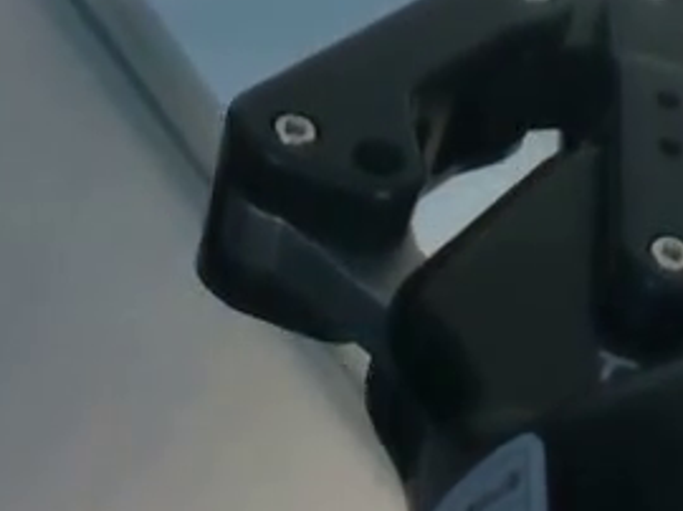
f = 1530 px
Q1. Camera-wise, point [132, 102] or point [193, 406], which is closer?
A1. point [132, 102]

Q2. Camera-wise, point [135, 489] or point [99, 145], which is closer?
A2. point [99, 145]

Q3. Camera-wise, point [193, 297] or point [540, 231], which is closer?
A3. point [540, 231]

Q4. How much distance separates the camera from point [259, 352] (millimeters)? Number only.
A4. 351

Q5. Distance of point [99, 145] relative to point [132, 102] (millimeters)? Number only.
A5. 13

